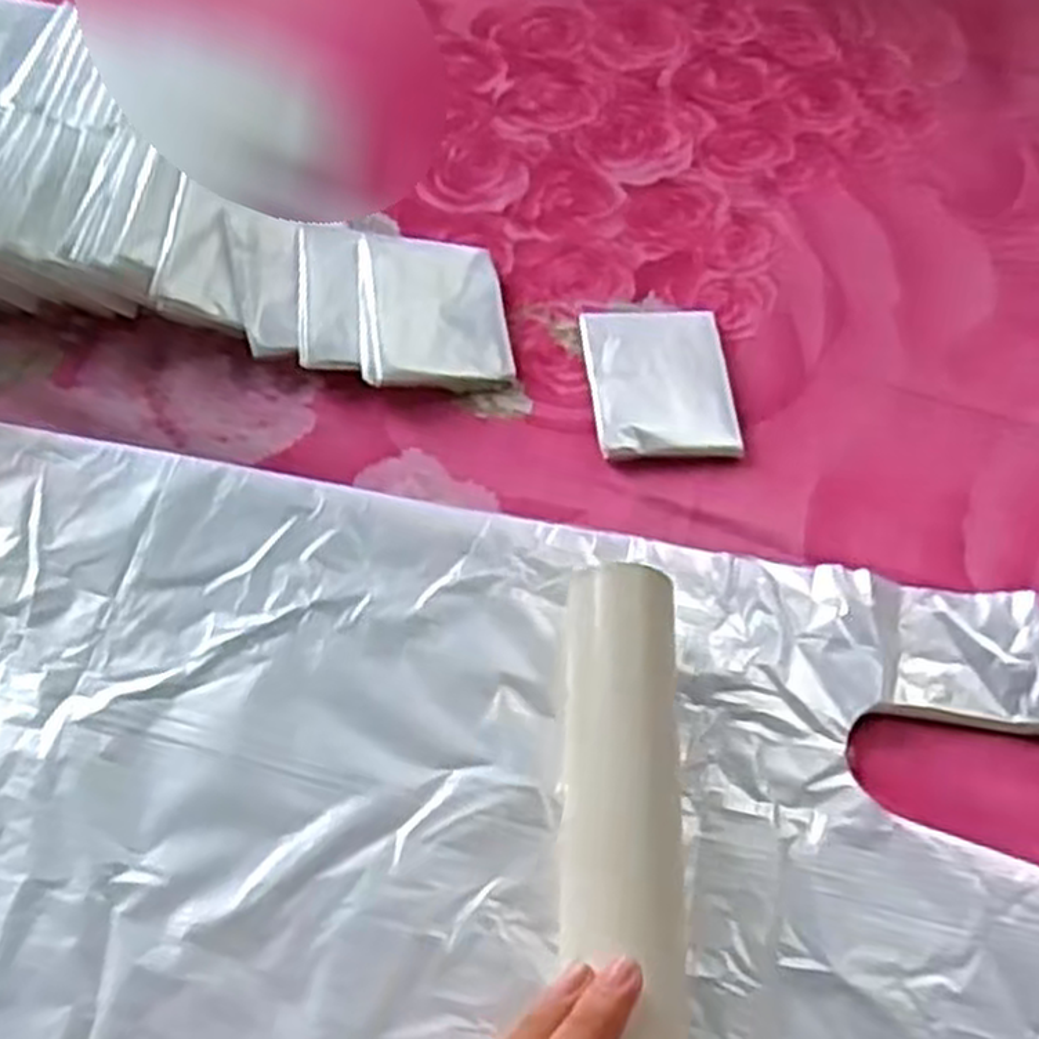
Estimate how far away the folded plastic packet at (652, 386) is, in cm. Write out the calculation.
Endpoints: (588, 386), (731, 386)
True size ≈ 6.6 cm
Size in pixels = 731 − 588 = 143 px
Focal length ≈ 1070 px
Depth = focal length × true size ÷ size in pixels = 1070 × 6.6 ÷ 143 = 49.4 cm
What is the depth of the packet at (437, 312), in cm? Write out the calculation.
Endpoints: (358, 328), (508, 329)
True size ≈ 7.0 cm
Size in pixels = √((508 − 358)² + (329 − 328)²) = 150 px
Depth = focal length × true size ÷ size in pixels = 1070 × 7.0 ÷ 150 = 49.9 cm
